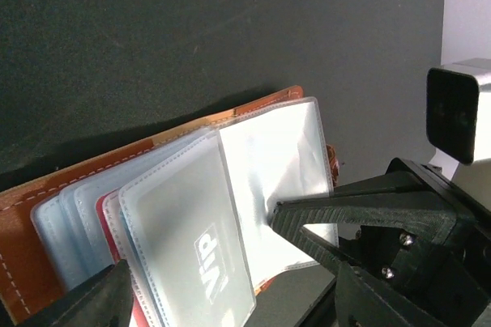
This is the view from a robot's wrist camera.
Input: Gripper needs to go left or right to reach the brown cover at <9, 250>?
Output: left
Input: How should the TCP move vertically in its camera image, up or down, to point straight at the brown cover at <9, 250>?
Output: up
